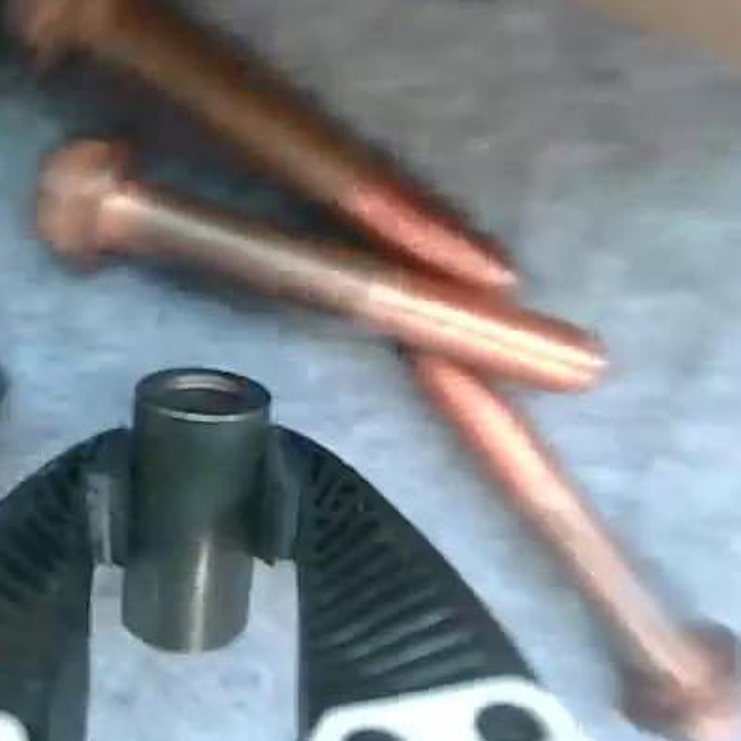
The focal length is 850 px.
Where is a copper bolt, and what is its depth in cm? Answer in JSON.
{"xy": [224, 64], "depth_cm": 10.9}
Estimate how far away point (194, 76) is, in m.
0.107
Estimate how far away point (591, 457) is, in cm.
12.8
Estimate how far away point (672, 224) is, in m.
0.118
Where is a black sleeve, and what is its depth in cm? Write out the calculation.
Position in the image: (194, 551)
Endpoints: (190, 369), (190, 651)
Apparent size = 651 - 369 = 282 px
True size ~ 3.8 cm
Depth = focal length * true size / apparent size = 850 * 3.8 / 282 = 11.5 cm
